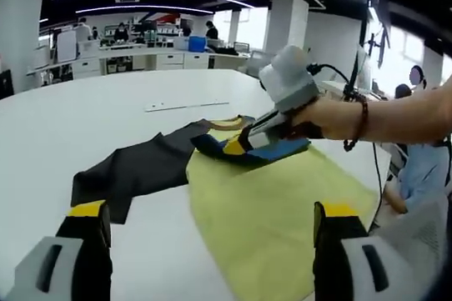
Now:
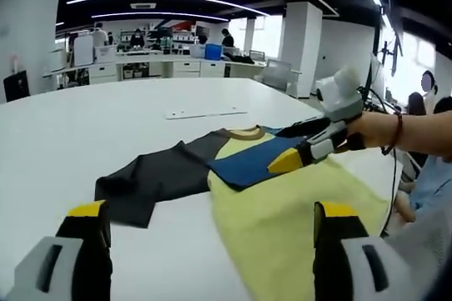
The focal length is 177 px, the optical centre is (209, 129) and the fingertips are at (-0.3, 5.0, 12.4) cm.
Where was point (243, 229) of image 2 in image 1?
[222, 223]
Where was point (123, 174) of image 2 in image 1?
[99, 169]
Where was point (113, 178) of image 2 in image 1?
[89, 173]
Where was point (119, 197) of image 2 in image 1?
[95, 192]
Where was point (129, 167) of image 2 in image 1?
[106, 161]
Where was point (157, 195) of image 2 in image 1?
[135, 189]
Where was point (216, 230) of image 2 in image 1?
[194, 224]
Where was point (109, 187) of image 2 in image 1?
[85, 182]
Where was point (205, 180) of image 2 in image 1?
[184, 172]
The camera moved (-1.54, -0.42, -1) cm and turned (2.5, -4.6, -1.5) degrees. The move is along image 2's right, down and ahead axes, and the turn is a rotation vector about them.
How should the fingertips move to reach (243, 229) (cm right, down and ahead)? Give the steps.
Same point in image 1: (222, 223)
Lens distortion: too large to triangulate
Estimated depth ≈ 21.6 cm
Right of the camera ≈ 4.7 cm
Down from the camera ≈ 14.0 cm
Offset = (right, down, depth) − fingertips = (4.7, 14.0, 21.6) − (-0.3, 5.0, 12.4) = (5.0, 9.0, 9.2) cm
Would the fingertips close on that exact spot? no
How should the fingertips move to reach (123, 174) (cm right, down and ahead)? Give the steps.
Same point in image 1: (99, 169)
Lens distortion: too large to triangulate
Estimated depth ≈ 28.3 cm
Right of the camera ≈ -15.6 cm
Down from the camera ≈ 8.1 cm
Offset = (right, down, depth) − fingertips = (-15.6, 8.1, 28.3) − (-0.3, 5.0, 12.4) = (-15.3, 3.1, 15.9) cm
Would the fingertips close on that exact spot? no
